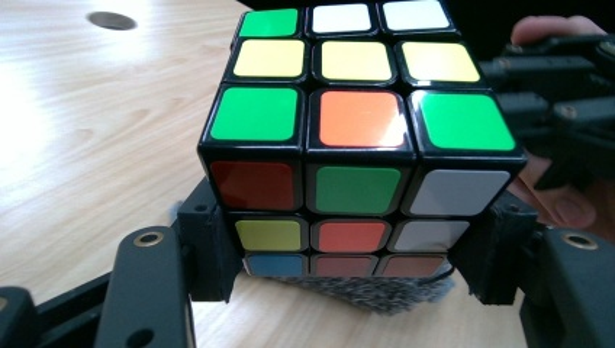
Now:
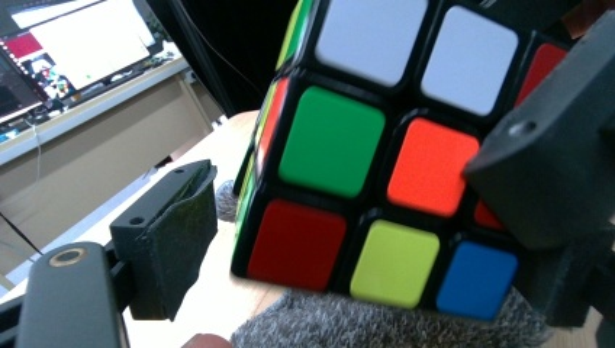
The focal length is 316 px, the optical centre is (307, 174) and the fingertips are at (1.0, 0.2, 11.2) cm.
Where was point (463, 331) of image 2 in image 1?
[380, 278]
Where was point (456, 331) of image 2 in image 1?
[370, 280]
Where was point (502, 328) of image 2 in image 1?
[405, 285]
